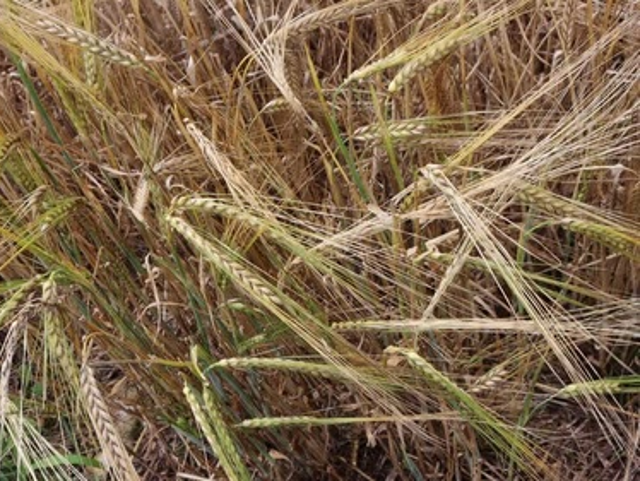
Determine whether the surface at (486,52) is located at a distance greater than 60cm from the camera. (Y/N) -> Y
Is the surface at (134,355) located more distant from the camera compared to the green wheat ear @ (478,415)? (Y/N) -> Y
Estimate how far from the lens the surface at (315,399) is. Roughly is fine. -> Looks like 152cm.
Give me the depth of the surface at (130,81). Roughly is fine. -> I'd say 155cm.
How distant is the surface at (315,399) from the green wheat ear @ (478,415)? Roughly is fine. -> Around 29cm.
